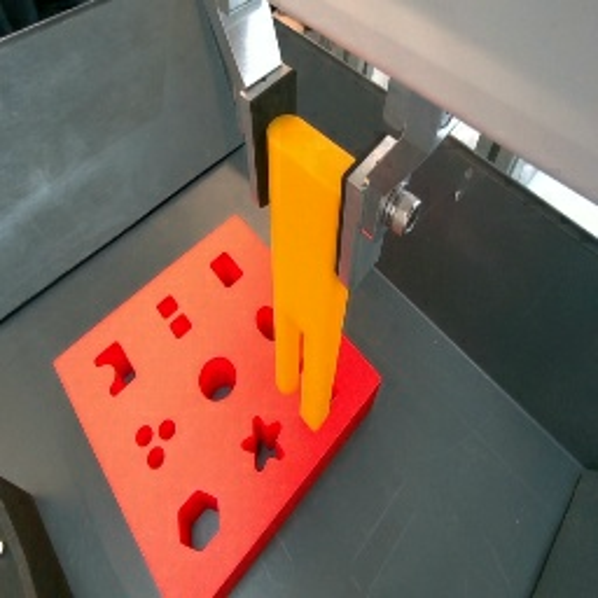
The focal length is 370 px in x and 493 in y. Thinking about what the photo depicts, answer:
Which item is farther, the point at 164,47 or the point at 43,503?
the point at 164,47

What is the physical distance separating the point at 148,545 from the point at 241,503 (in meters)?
0.075

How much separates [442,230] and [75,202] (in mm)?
449

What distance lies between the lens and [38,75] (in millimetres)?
439

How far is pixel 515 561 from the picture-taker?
0.328 metres

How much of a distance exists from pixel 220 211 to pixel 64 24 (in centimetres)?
25.4

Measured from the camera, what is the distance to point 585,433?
0.353 metres

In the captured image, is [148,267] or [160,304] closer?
[160,304]

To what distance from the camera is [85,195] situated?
0.472 meters

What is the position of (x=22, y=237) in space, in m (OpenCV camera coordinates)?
(-0.330, -0.057, 0.440)

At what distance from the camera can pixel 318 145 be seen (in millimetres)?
127

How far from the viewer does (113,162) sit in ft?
1.604

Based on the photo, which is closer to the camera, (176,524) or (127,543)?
(176,524)

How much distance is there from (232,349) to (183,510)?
11.7 cm

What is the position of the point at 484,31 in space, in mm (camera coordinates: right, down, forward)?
(33, -34, 61)

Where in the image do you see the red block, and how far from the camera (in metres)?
(164,444), 0.320 metres

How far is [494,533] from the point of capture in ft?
1.108

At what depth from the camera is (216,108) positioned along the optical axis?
55.8 centimetres
